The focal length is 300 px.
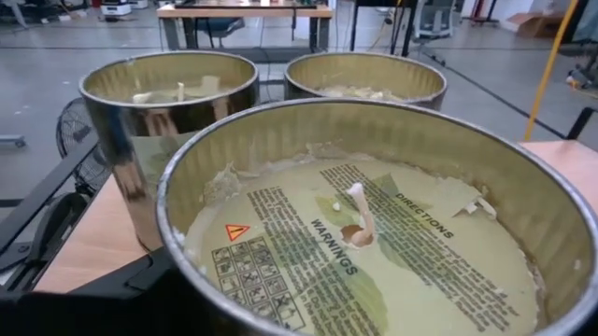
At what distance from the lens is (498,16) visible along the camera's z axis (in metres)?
5.305

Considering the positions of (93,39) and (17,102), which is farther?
(93,39)

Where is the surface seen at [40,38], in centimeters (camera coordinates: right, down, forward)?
(-376.1, -191.6, 432.3)

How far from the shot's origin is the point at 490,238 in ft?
0.271

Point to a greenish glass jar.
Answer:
(364, 224)

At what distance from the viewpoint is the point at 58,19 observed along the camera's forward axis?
505.7 cm

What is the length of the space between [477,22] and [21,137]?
6803 mm

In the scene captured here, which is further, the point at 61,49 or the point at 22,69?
the point at 61,49

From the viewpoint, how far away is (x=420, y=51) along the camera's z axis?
402.0 centimetres

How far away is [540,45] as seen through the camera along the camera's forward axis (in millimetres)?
4680

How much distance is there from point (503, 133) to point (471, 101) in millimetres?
657

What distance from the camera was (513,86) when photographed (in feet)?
10.436

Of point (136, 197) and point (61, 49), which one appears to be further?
point (61, 49)

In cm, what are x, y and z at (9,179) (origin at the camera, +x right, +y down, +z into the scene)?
(-174.9, 5.0, 179.7)

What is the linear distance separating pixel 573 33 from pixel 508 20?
3.551 ft

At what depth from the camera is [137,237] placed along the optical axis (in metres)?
0.168

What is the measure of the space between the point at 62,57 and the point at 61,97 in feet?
4.559

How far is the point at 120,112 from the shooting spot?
0.358ft
